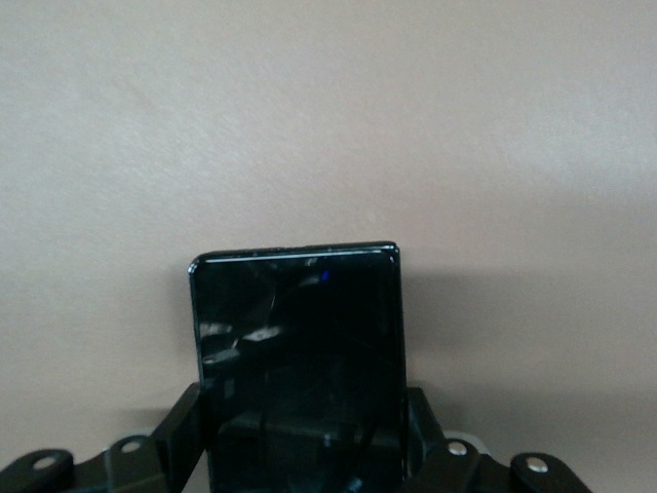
Depth reading at the spot at pixel (243,102)?
It's roughly 5.7 in from the lens.

need distance the spot at pixel (530,92) to the spot at pixel (185,410)
Estimated: 6.7 in.

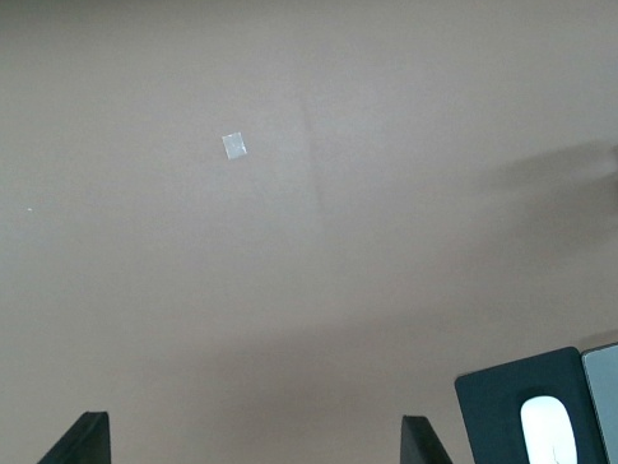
Depth reading at the spot at pixel (325,83)?
It's roughly 24.5 in from the lens.

need distance the spot at pixel (482,4) to the spot at pixel (129,217)
Estimated: 20.3 in.

